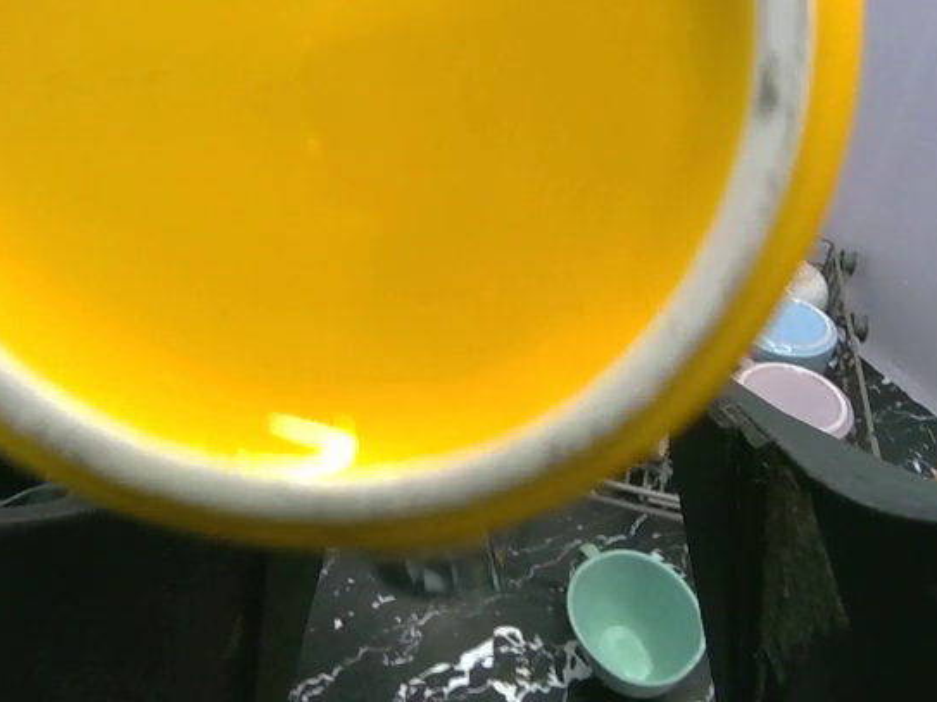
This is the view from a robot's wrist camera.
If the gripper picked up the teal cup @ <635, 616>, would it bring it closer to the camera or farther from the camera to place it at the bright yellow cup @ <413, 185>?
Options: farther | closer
closer
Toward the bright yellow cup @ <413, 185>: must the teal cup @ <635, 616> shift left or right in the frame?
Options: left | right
left
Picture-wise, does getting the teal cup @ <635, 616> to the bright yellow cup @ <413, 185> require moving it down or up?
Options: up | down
up
